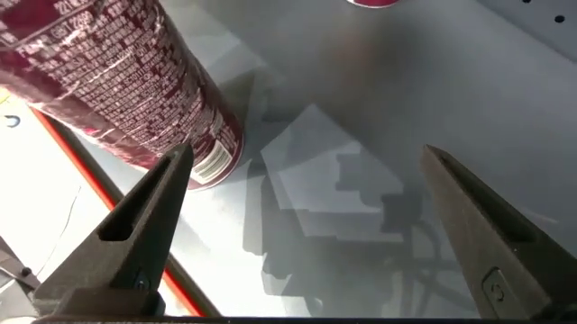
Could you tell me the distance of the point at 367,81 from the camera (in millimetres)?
230

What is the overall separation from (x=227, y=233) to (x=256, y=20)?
0.182 metres

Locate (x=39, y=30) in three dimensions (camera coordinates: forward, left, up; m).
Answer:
(0.060, 0.051, 0.027)

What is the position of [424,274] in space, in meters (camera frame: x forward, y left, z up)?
(0.192, -0.090, -0.074)

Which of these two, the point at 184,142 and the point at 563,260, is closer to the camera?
the point at 563,260

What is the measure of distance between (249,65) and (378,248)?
172mm

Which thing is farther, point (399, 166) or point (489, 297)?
point (399, 166)

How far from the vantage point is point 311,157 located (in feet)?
0.717

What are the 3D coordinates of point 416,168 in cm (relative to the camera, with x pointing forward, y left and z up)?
(21.1, -9.3, -0.5)

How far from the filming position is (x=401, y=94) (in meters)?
0.225

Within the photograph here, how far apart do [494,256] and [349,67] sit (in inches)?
7.35

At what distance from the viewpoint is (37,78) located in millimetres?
68

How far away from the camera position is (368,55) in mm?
237

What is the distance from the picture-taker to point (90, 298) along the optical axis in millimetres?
60

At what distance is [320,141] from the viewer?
0.221 metres

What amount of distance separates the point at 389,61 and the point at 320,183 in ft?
0.372

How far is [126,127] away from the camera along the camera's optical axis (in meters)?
0.097

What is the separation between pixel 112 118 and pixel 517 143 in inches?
9.71

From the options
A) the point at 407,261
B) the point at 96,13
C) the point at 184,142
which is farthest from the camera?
the point at 407,261

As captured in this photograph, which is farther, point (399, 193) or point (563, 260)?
point (399, 193)

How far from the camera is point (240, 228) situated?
0.205 meters

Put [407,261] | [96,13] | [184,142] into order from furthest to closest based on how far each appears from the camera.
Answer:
[407,261]
[184,142]
[96,13]

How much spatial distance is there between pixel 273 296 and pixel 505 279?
14.6cm
